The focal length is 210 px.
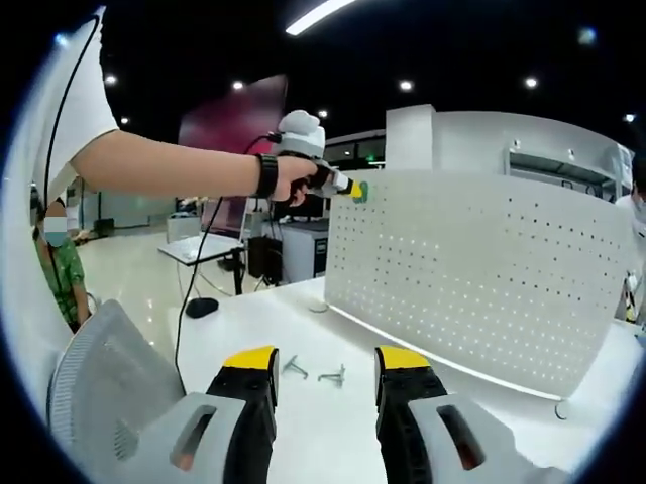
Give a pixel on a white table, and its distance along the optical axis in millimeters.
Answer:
[303,323], 508 millimeters

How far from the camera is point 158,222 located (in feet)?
14.98

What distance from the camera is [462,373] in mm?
306

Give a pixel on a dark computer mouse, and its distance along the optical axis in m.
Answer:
(202, 306), 0.476 m

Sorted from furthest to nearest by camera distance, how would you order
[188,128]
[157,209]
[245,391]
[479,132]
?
[157,209] → [479,132] → [188,128] → [245,391]

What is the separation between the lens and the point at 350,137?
4000 millimetres

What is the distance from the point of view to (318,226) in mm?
2866

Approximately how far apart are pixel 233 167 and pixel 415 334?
0.45 m

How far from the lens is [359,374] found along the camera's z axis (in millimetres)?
337

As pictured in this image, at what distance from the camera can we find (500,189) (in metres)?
0.25

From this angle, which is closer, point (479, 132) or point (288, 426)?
point (288, 426)

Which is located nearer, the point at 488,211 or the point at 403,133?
the point at 488,211

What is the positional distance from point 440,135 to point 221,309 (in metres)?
3.10

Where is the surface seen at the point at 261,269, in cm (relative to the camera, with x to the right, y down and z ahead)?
(-86.1, 27.1, 276.6)

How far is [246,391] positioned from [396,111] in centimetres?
331.8

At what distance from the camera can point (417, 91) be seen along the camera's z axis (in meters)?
2.21

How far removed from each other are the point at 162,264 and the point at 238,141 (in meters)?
3.48

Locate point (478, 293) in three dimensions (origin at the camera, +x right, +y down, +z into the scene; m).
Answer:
(0.269, 0.078, 0.300)

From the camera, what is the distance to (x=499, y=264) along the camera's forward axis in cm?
27.0
